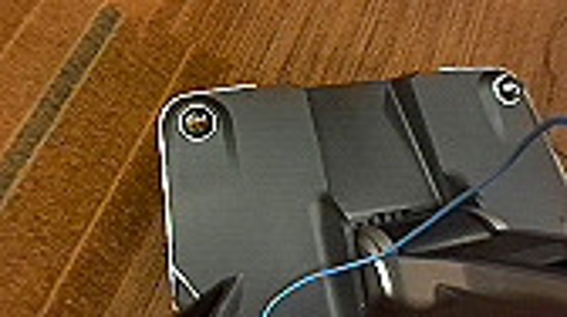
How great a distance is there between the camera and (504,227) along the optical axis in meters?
0.34

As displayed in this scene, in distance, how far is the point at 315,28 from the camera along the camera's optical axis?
2.695 feet

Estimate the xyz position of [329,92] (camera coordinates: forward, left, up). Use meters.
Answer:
(0.523, -0.078, 0.113)

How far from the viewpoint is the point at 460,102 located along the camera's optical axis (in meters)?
0.53

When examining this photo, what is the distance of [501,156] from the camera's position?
0.52 meters

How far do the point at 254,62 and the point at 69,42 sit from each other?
42.5cm

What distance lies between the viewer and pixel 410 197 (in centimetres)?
49.4

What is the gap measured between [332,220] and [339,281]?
77 millimetres

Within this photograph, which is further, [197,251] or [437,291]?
[197,251]

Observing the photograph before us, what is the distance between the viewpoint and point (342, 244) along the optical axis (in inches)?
15.19

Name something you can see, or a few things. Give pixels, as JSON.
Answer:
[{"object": "blue cable", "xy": [430, 224]}]

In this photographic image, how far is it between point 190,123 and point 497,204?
0.50 metres

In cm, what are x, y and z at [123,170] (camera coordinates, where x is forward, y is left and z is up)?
(67.3, 35.2, -2.6)

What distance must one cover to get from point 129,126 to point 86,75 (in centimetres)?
15.3

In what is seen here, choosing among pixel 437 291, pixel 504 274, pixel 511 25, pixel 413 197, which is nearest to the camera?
pixel 504 274

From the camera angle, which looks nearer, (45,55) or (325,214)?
(325,214)

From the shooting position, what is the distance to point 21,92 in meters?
0.67

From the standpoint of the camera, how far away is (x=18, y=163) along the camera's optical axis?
640 millimetres
